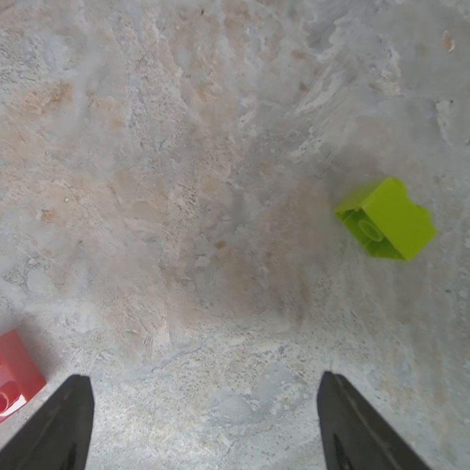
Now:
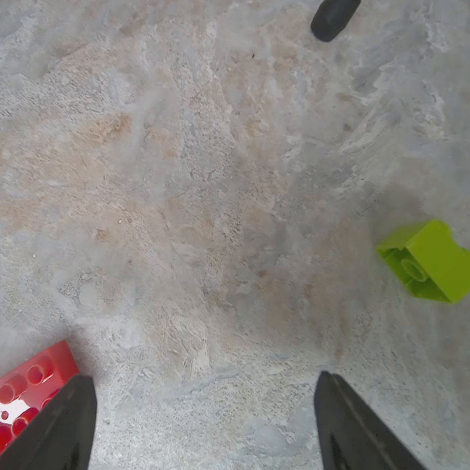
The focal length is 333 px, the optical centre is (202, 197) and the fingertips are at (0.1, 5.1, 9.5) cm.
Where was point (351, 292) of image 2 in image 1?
[310, 257]
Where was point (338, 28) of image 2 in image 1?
out of view
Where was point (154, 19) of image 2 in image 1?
out of view
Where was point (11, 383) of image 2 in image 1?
out of view
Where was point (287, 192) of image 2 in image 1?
[243, 158]
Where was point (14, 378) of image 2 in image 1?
out of view
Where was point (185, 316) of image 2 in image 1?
[143, 294]
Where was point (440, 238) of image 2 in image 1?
[396, 197]
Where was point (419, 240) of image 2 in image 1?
[375, 200]
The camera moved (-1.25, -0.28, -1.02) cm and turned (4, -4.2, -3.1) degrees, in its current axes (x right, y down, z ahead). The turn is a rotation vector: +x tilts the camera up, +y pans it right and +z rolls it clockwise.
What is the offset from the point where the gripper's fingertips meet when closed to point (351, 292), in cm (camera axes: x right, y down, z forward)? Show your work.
In image 1: (310, 257)
Lens distortion: small
Without the rotation = (310, 257) rotated by (-4, 4.2, 3.1) degrees = (335, 290)
Shift in x = 335 - 351 = -16 px
Pixels from centre = 335 - 202 = 133 px
Depth = (focal length * move right - pixels from centre * move ahead) / shift = (333 * (-1.25) - 133 * (-1.02)) / (-16) = (-416.25 - (-135.66)) / (-16) = -280.59 / (-16) = 17.5 cm
Right of the camera ≈ 7.8 cm
Down from the camera ≈ 4.6 cm
Offset = (right, down, depth) - fingertips = (7.8, 4.6, 17.5) - (0.1, 5.1, 9.5) = (7.7, -0.5, 8.0) cm
Between the fingers? no
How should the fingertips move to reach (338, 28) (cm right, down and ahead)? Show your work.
In image 1: out of view, so can't triangulate
Depth by eye ≈ 19.4 cm
Right of the camera ≈ 7.9 cm
Down from the camera ≈ -9.2 cm
Offset = (right, down, depth) - fingertips = (7.9, -9.2, 19.4) - (0.1, 5.1, 9.5) = (7.8, -14.3, 9.9) cm
Between the fingers? no
